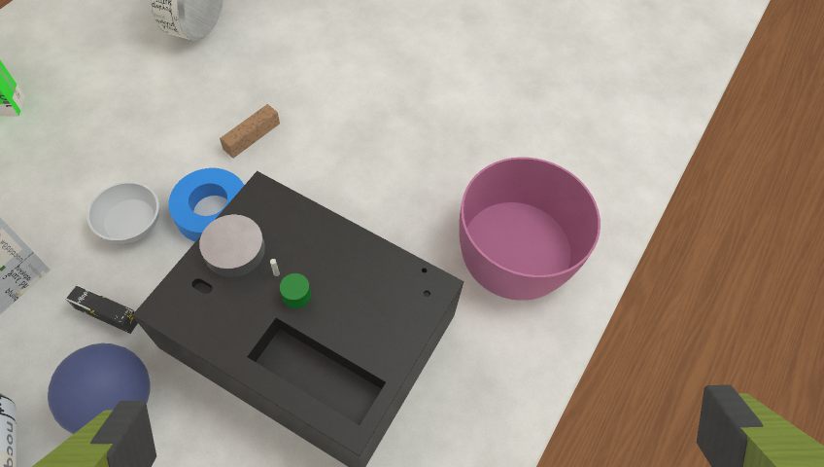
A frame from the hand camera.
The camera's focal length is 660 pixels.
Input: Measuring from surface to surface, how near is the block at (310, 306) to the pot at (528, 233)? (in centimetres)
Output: 3cm
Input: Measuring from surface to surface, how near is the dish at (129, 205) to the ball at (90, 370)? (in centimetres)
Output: 9cm
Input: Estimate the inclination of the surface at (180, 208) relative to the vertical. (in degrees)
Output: 90°
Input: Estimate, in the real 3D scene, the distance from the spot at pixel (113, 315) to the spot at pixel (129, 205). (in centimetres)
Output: 11cm
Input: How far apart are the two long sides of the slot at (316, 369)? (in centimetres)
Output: 3cm
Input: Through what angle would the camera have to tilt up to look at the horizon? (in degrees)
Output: 60°
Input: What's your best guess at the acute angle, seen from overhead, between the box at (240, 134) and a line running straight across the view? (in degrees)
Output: 48°
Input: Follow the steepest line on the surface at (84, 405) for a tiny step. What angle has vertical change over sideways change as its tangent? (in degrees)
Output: 35°
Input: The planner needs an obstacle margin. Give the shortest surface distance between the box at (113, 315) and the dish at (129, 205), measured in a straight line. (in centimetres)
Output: 4cm
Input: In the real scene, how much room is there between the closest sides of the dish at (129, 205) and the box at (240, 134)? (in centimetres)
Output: 7cm
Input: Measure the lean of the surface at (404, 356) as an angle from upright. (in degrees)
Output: 90°
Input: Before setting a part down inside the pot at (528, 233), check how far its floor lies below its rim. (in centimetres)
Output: 6cm
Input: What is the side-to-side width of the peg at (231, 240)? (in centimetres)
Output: 4cm
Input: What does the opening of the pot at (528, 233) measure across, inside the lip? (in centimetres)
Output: 11cm
